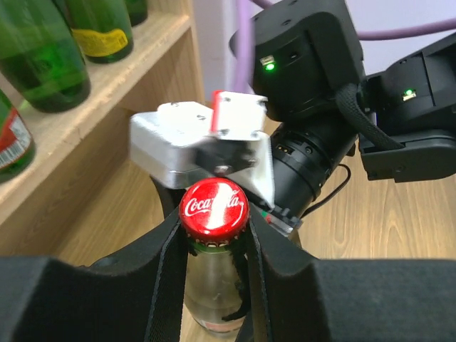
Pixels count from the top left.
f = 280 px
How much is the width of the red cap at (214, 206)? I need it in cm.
2.7 centimetres
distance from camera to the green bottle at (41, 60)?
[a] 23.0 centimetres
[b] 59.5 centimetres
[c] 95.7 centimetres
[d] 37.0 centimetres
[a]
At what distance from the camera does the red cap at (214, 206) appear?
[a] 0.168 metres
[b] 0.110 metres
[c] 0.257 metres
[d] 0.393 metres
[b]
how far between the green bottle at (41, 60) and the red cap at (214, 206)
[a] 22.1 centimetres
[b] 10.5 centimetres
[a]
